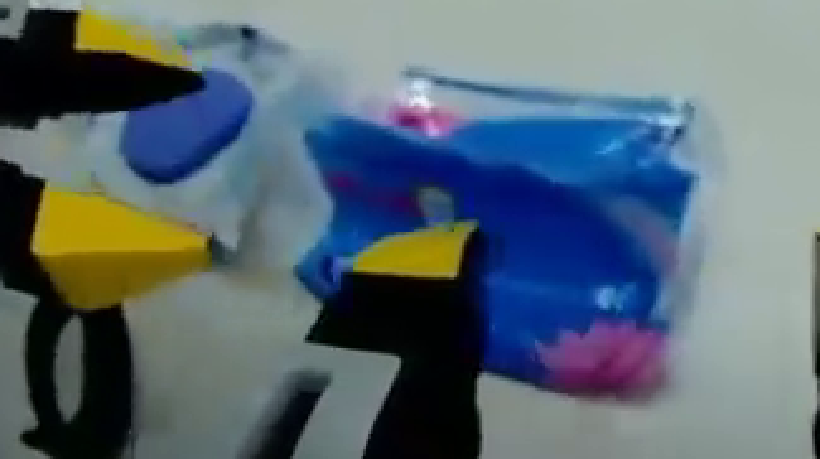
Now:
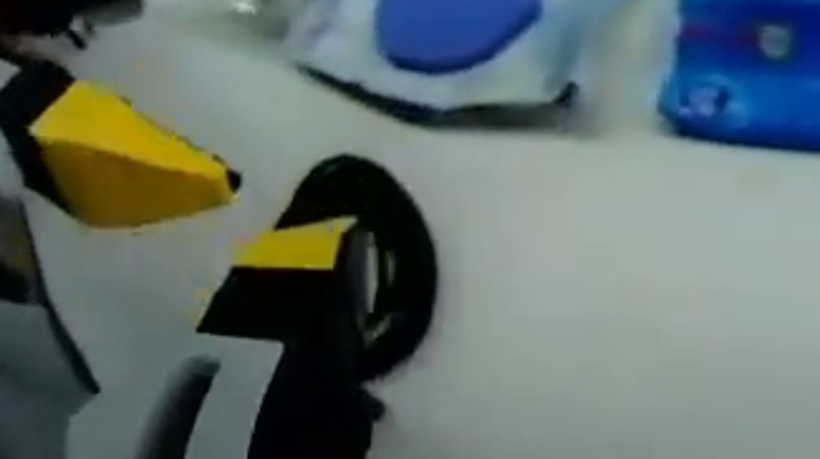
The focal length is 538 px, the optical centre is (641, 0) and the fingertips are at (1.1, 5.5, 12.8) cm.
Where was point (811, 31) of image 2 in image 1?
[479, 199]
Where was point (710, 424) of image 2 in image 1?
out of view
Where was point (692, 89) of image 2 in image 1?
[334, 258]
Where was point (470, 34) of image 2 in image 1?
[182, 143]
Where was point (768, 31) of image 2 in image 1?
[427, 193]
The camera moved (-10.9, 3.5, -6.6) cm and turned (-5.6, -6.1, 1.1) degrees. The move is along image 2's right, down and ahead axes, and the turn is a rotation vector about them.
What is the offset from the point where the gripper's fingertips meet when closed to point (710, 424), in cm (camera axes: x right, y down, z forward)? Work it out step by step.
In image 1: out of view, so can't triangulate
Depth ~ 14.4 cm
Right of the camera ~ 2.4 cm
Down from the camera ~ 15.0 cm
Offset = (right, down, depth) - fingertips = (2.4, 15.0, 14.4) - (1.1, 5.5, 12.8) = (1.3, 9.5, 1.6) cm
Would the fingertips close on that exact spot? no
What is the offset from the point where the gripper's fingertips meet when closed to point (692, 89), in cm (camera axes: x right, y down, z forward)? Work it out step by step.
In image 1: (334, 258)
Lens distortion: too large to triangulate
Depth ~ 23.4 cm
Right of the camera = (x - centre x) * depth / focal length = (692 - 641) * 23.4 / 538 = 2.2 cm
Down from the camera = (y - centre y) * depth / focal length = (89 - 0) * 23.4 / 538 = 3.9 cm
Offset = (right, down, depth) - fingertips = (2.2, 3.9, 23.4) - (1.1, 5.5, 12.8) = (1.1, -1.6, 10.6) cm
Would the fingertips close on that exact spot? no
